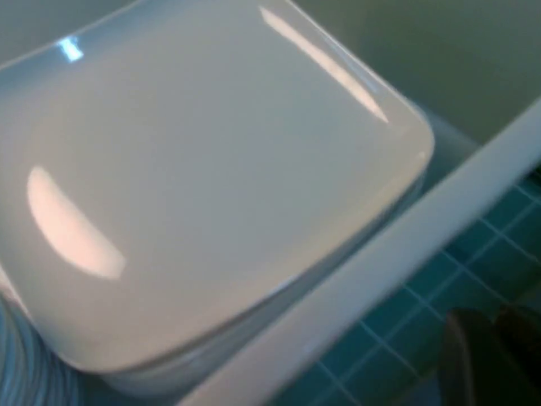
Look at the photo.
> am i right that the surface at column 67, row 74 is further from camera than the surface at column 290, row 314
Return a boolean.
true
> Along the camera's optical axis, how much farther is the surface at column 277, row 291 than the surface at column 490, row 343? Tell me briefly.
The surface at column 277, row 291 sits 149 millimeters further back.
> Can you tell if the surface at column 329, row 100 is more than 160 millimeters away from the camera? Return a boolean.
true
